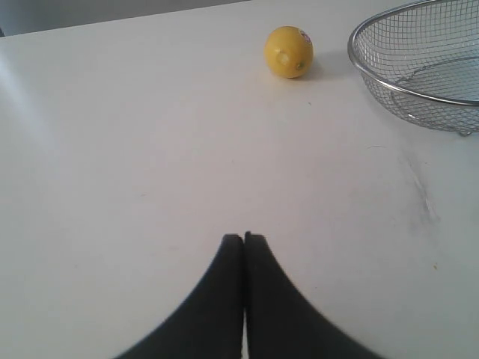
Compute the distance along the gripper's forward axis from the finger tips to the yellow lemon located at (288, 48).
13.0in.
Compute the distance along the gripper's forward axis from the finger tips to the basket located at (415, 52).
12.9in.
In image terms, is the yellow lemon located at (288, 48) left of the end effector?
No.
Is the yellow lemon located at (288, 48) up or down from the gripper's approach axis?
Up.
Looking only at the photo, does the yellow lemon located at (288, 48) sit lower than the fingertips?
No.
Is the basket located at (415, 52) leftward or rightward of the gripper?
Right.
